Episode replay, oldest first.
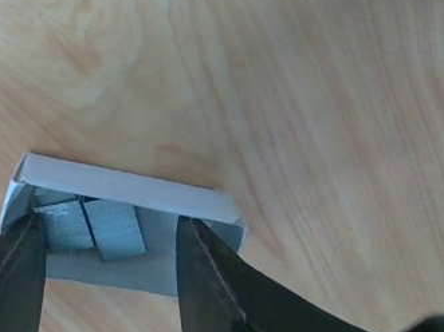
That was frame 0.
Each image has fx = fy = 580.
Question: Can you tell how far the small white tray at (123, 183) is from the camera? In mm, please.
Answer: Around 143 millimeters

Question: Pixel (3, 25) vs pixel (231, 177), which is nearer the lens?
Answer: Pixel (3, 25)

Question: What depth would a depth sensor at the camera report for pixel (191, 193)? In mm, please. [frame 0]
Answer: Around 149 millimeters

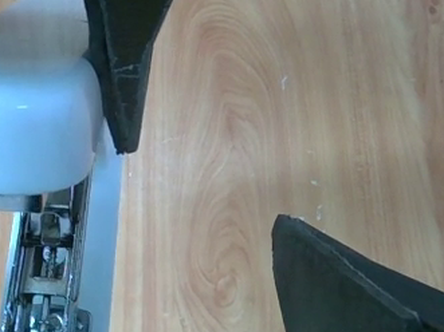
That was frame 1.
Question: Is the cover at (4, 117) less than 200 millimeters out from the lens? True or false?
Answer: True

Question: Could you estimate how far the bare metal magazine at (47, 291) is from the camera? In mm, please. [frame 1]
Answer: Around 117 millimeters

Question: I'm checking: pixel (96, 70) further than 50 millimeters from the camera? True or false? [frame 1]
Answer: True

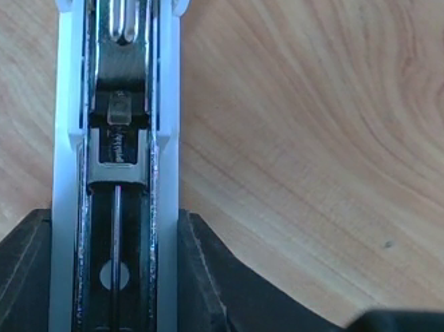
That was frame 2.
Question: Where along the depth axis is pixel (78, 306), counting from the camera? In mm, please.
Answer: Around 128 millimeters

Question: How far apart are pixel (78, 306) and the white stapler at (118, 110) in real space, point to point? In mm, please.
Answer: Around 47 millimeters

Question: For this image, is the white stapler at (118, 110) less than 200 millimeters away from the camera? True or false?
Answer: True

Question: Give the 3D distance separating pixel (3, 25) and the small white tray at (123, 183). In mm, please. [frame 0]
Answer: Around 49 millimeters

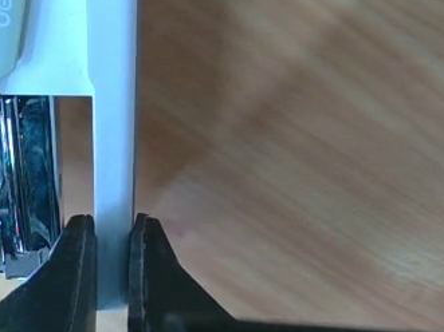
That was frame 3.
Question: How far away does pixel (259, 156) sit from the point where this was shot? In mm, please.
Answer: Around 153 millimeters

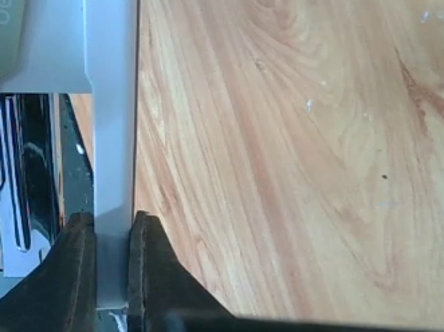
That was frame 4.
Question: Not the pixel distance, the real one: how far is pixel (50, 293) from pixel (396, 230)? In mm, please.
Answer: Around 155 millimeters

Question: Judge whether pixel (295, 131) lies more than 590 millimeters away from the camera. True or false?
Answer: False

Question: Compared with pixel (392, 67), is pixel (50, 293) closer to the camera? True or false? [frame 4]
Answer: True

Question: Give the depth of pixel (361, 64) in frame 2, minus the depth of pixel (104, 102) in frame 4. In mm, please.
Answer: 56 millimeters

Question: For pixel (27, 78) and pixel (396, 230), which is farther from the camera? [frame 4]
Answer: Pixel (396, 230)

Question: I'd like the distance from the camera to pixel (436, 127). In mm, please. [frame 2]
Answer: Around 171 millimeters

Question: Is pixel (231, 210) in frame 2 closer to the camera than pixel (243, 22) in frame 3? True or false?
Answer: False

